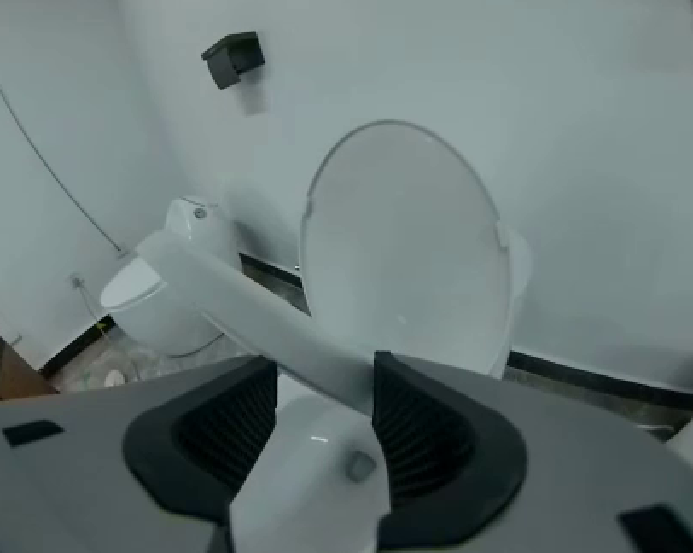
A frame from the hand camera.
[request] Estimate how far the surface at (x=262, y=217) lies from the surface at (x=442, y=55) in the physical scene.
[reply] Best guess: 95.8 cm.
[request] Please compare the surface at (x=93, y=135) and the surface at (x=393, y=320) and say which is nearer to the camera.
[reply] The surface at (x=393, y=320), it seems.
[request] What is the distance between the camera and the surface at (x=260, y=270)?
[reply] About 146.2 cm.
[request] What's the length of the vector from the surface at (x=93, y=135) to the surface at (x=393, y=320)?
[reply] It comes to 169.3 cm.
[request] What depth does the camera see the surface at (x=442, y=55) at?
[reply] It's 36.1 cm away.
